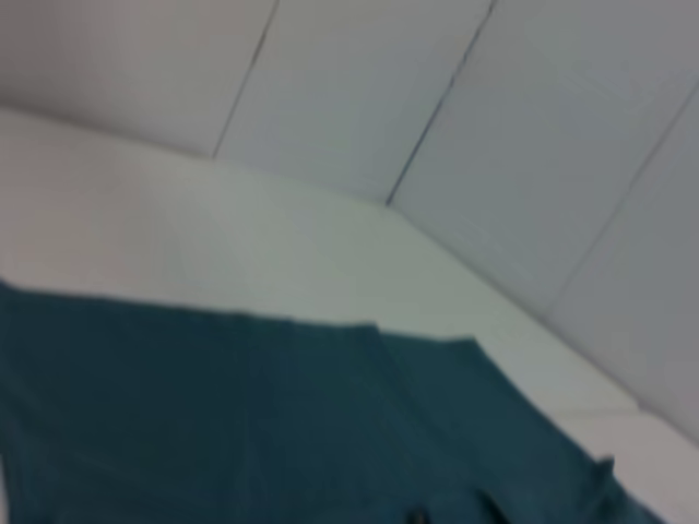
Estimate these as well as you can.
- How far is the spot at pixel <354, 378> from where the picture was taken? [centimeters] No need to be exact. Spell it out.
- Fifty-eight centimetres
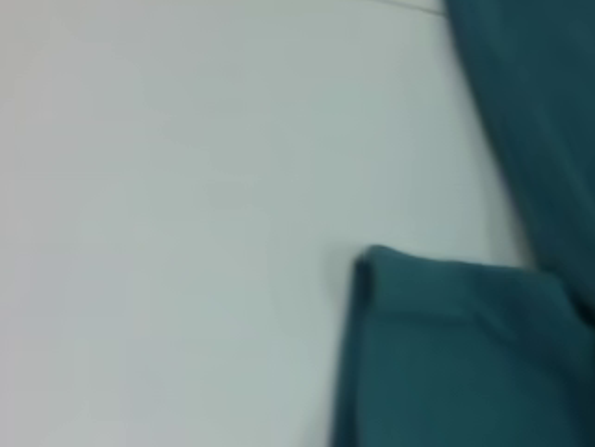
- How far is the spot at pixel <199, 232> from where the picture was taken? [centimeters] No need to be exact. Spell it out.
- Thirty-two centimetres
